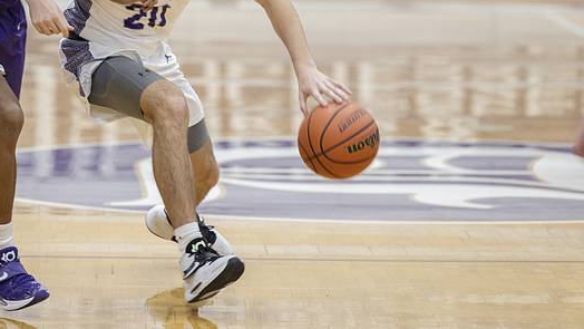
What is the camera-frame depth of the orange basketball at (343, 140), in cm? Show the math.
Opposite edges: (296, 140), (380, 140)
Physical size across the view ≈ 29.3 cm
Size in the image = 380 - 296 = 84 px
Focal length ≈ 2780 px
Depth = focal length × physical size / size in the image = 2780 × 29.3 / 84 = 969.7 cm
